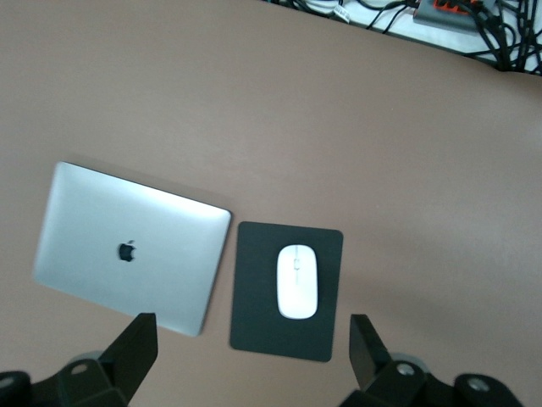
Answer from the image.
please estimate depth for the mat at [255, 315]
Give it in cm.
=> 52.0 centimetres
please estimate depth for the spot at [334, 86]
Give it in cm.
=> 49.3 centimetres
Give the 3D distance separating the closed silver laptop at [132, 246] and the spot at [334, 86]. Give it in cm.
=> 40.4 centimetres
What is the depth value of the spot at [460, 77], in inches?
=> 18.6 inches
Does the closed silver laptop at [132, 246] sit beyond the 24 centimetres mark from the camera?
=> Yes
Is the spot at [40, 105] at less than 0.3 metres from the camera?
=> No
